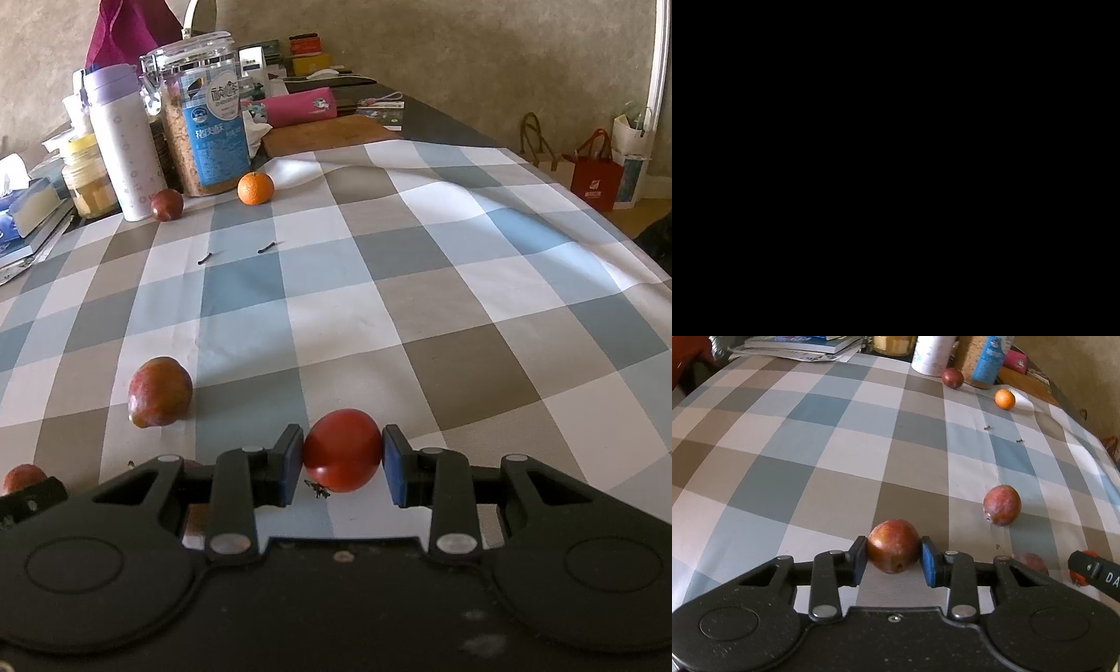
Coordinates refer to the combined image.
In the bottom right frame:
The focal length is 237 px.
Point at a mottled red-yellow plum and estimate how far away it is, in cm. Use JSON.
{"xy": [893, 545], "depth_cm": 13.4}
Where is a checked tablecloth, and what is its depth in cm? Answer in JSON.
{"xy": [830, 432], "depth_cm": 24.6}
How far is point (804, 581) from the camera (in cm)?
9.2
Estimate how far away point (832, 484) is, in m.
0.202
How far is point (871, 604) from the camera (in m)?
0.145
